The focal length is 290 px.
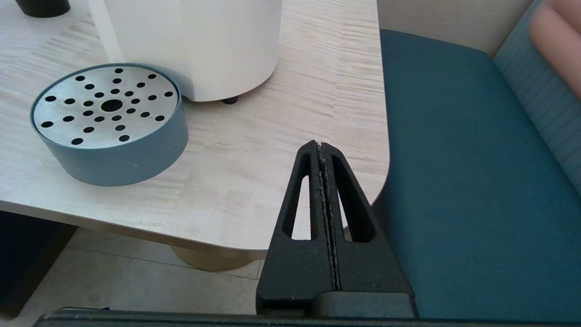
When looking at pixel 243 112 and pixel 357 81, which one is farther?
pixel 357 81

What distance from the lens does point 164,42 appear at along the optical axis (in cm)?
27.2

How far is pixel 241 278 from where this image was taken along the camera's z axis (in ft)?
3.159

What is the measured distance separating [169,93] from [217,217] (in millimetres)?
129

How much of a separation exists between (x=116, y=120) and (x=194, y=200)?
0.095 meters

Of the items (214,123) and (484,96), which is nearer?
(214,123)

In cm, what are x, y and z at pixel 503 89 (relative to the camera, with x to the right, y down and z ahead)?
(69.5, -24.8, 94.7)

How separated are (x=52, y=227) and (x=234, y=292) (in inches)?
24.27

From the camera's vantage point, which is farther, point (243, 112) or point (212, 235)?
point (243, 112)

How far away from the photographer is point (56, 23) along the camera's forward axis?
43.1 centimetres

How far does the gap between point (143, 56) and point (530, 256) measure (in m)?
0.746

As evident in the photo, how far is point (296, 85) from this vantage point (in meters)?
0.382

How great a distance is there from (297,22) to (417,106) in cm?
51.4

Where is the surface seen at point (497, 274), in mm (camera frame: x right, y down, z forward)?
(388, 207, 543)

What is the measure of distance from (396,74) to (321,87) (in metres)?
0.679

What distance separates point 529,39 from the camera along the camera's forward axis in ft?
3.184

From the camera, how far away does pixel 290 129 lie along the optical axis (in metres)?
0.327

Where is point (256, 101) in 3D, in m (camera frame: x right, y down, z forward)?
(-0.043, -0.077, 0.354)

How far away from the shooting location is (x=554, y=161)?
2.467ft

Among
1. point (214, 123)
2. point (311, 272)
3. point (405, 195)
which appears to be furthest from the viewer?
point (405, 195)

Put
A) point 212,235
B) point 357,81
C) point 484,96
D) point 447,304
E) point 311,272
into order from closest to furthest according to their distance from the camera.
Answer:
point 311,272
point 212,235
point 357,81
point 447,304
point 484,96

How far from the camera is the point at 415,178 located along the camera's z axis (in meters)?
0.678

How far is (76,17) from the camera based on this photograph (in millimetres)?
447
